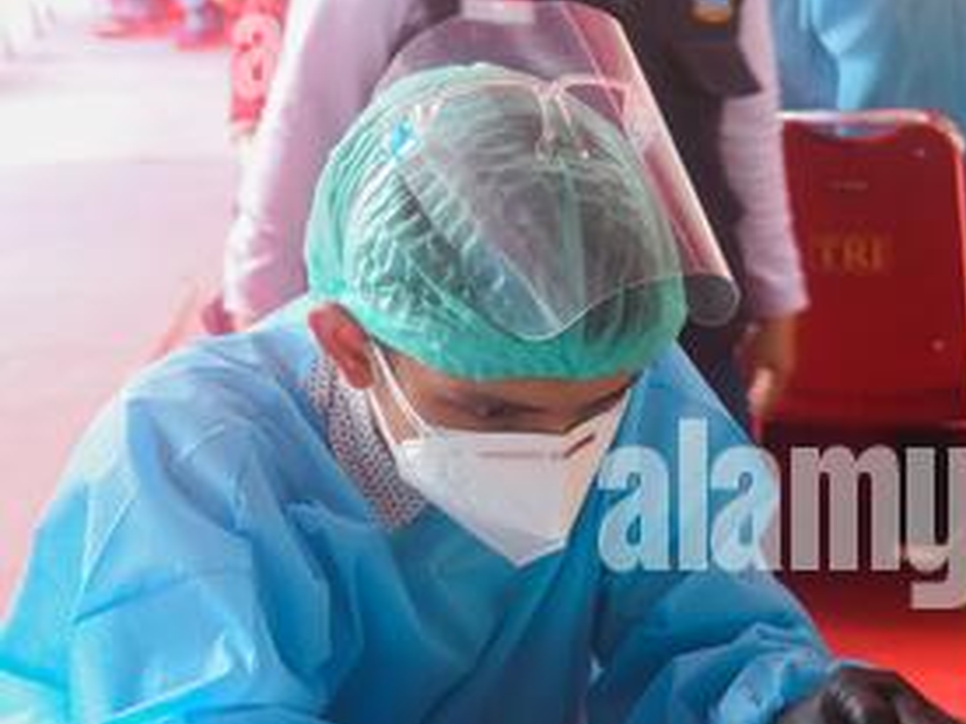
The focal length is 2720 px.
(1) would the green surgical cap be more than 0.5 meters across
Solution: no
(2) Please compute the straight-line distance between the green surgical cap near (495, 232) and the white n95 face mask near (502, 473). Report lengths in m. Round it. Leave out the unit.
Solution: 0.2
